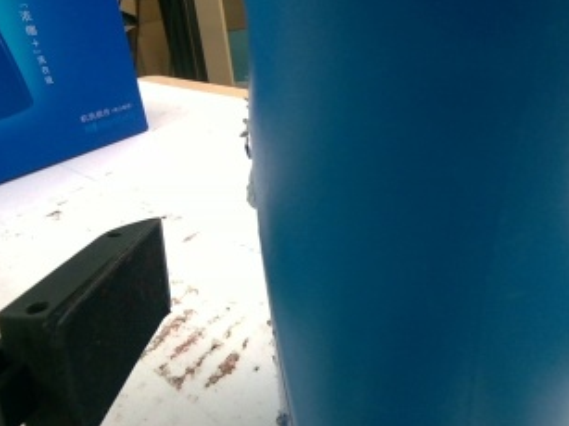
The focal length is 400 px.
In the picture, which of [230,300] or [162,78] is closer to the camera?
[230,300]

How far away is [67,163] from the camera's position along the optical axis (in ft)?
1.13

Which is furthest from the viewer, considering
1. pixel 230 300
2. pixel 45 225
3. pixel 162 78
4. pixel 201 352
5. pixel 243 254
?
pixel 162 78

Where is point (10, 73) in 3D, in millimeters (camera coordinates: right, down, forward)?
(-194, -100, 300)

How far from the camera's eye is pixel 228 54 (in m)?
2.71

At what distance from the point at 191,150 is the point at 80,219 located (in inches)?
4.45

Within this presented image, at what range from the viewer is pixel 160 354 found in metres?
0.16

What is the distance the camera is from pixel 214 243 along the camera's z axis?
225mm

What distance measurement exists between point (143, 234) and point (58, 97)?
11.76 inches

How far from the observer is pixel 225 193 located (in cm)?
27.4

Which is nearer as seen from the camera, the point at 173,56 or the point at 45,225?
the point at 45,225

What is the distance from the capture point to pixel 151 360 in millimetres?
161

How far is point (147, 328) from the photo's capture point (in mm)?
88

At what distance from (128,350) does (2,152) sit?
301 millimetres

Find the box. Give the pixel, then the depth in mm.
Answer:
[23, 80], 307 mm

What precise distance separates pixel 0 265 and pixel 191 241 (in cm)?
10.1

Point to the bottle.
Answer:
(460, 212)

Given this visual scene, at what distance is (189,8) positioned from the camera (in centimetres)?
185.8

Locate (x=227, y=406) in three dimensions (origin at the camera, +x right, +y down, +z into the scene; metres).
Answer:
(-0.019, 0.067, 0.141)
